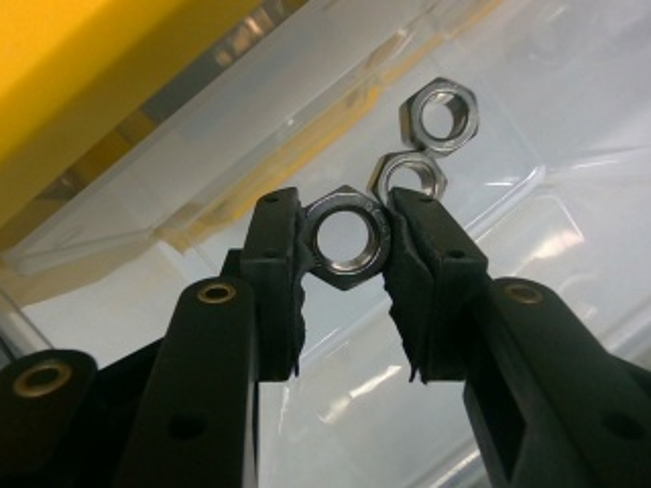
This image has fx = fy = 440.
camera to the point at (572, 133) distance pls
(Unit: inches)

14.4 inches

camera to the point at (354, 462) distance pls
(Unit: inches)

15.1 inches

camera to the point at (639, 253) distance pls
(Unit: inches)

15.0 inches

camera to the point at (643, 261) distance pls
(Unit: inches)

15.0 inches

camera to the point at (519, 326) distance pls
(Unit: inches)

2.7 inches

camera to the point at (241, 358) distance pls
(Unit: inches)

2.5 inches

